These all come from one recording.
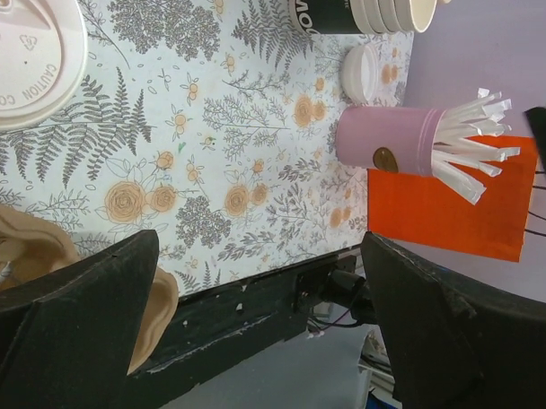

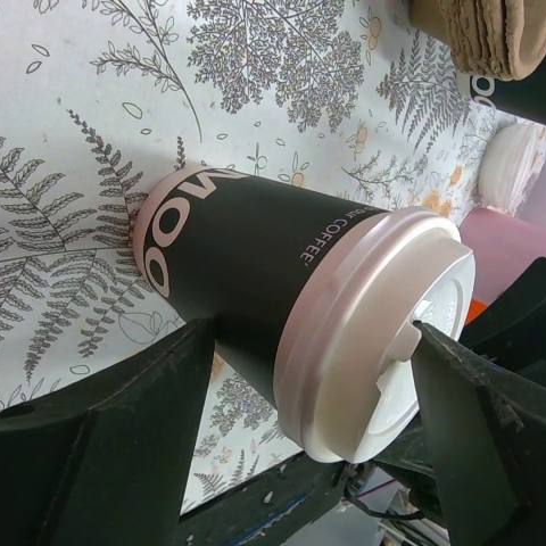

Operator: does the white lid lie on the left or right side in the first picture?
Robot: left
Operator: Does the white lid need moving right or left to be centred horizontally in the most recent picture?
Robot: left
